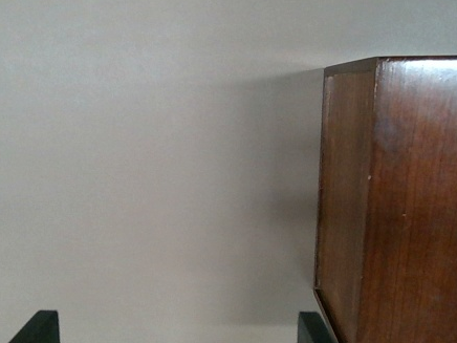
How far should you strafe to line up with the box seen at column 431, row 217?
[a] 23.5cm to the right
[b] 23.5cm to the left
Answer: [a] 23.5cm to the right
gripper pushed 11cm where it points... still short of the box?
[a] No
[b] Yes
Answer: [b] Yes
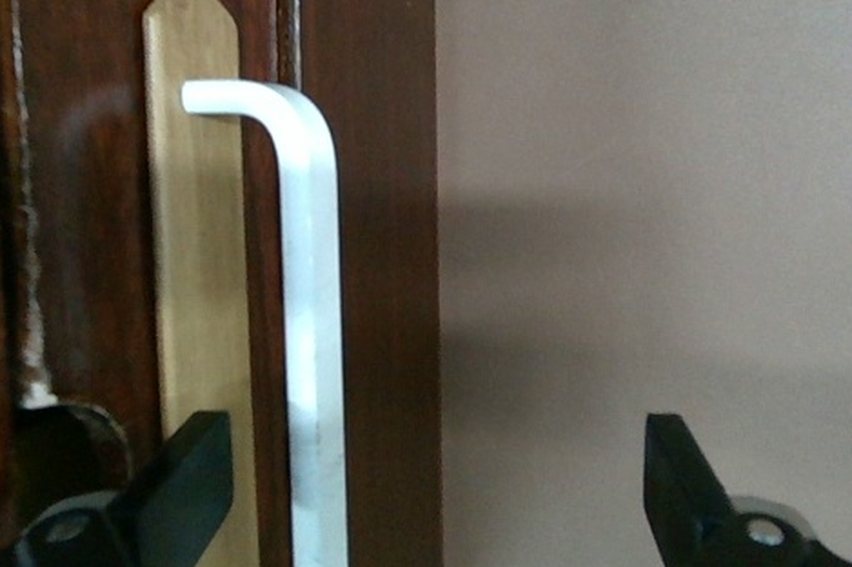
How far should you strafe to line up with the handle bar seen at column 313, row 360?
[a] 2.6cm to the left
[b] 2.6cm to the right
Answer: [a] 2.6cm to the left
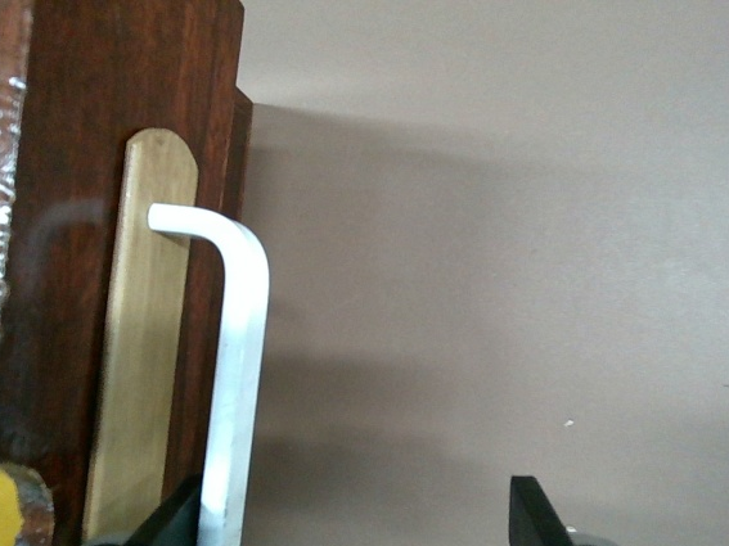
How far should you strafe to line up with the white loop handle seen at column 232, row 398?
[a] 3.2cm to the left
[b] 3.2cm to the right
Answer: [a] 3.2cm to the left
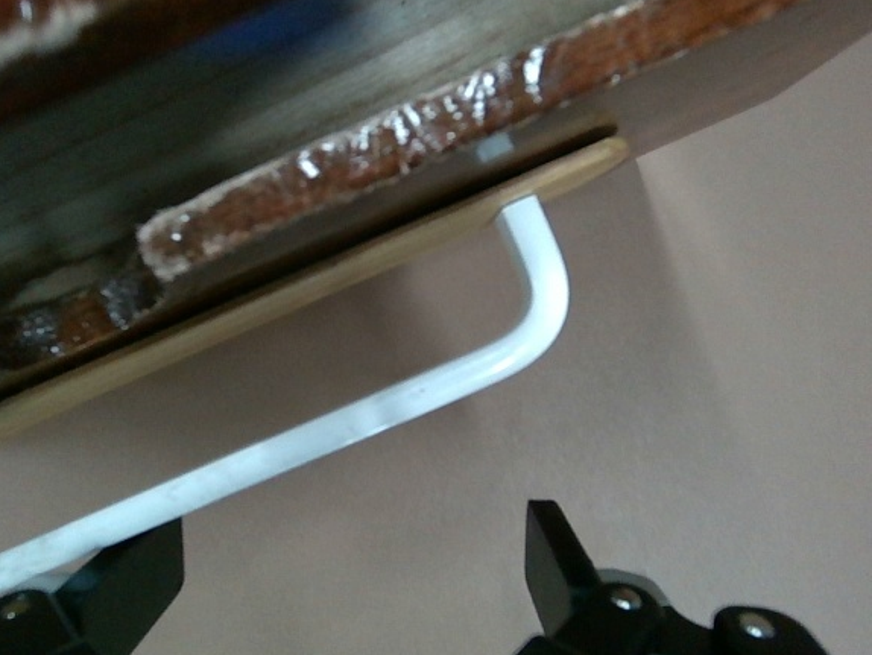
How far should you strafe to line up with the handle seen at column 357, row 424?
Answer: 0.4cm to the right
